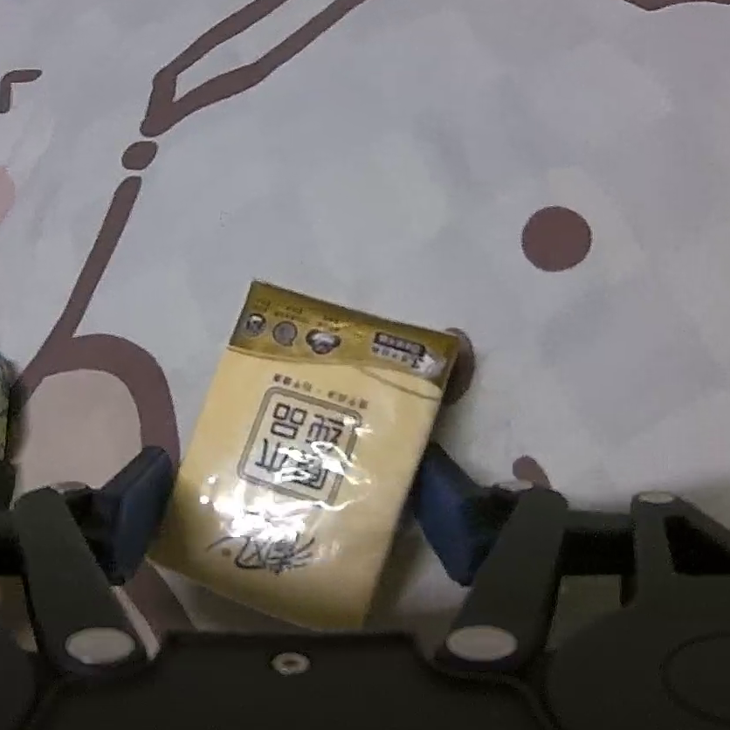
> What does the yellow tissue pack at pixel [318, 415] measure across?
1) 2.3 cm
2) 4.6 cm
2
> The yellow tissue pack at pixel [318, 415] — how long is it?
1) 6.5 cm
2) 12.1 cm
1
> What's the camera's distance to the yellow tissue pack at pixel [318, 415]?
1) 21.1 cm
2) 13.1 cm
2
